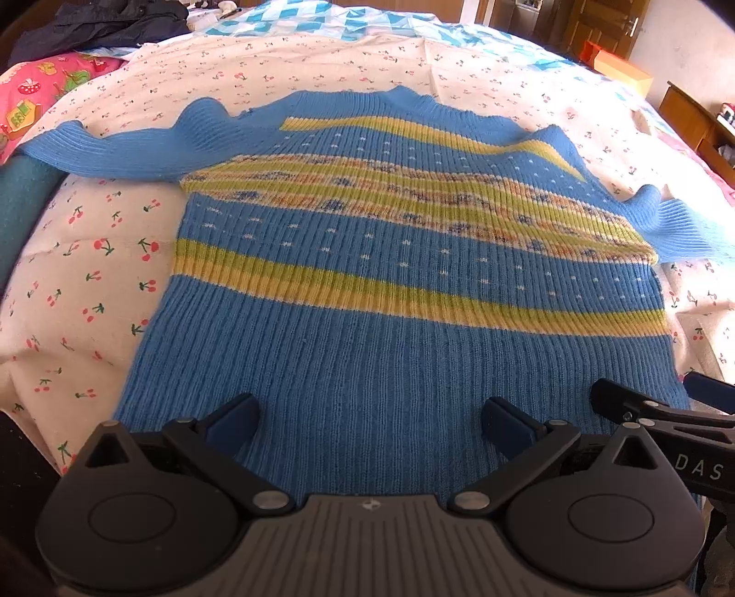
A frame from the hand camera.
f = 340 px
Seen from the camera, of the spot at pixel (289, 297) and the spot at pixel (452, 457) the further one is the spot at pixel (289, 297).
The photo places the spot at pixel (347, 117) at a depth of 26 centimeters.
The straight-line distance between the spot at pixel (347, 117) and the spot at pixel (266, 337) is 21 centimeters.
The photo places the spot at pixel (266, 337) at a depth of 15 centimeters.
